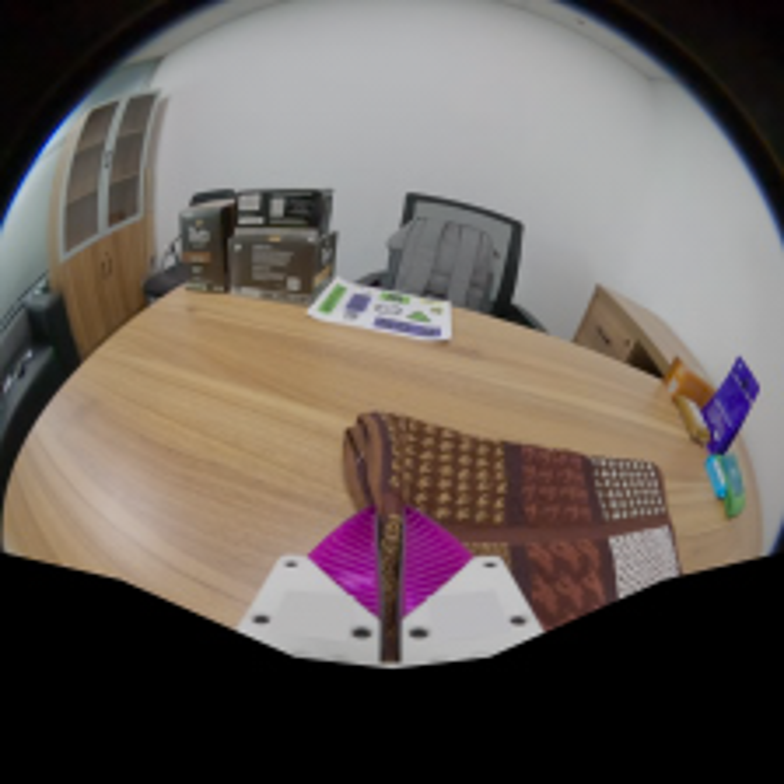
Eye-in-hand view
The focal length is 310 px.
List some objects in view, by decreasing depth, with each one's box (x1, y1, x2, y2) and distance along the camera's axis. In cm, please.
- black mesh office chair: [144, 189, 234, 304], 125.9 cm
- wooden drawer cabinet: [574, 298, 637, 360], 96.9 cm
- black mesh office chair: [357, 192, 546, 332], 87.6 cm
- wooden cabinet: [574, 287, 676, 378], 82.2 cm
- gray backpack: [385, 217, 497, 312], 79.5 cm
- printed paper sheet: [308, 276, 452, 340], 43.5 cm
- black cardboard box: [228, 231, 336, 304], 37.7 cm
- black cardboard box: [178, 200, 234, 290], 34.4 cm
- black cardboard box: [238, 189, 332, 234], 32.8 cm

